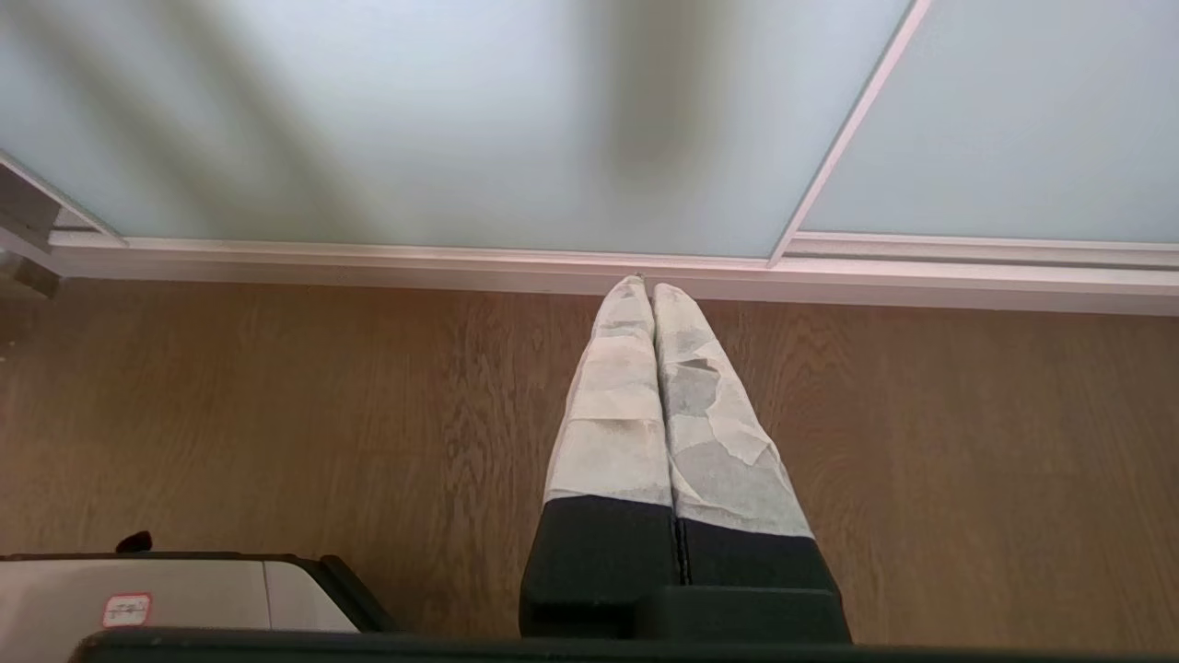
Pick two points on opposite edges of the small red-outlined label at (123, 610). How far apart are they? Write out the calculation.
Actual size ≈ 3.2 cm
Edge pixels: (103, 611), (149, 609)
Size in the image = √((149 - 103)² + (611 - 609)²) = 46 px
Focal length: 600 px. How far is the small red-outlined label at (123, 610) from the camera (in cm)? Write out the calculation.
Distance from the camera = focal length · actual size / size in the image = 600 · 3.2 / 46 = 41.7 cm
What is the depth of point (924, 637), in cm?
69.9
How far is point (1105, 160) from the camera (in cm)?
57.1
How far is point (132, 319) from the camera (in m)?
0.791
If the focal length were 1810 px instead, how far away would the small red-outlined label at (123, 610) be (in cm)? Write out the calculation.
Distance from the camera = focal length · actual size / size in the image = 1810 · 3.2 / 46 = 125.9 cm
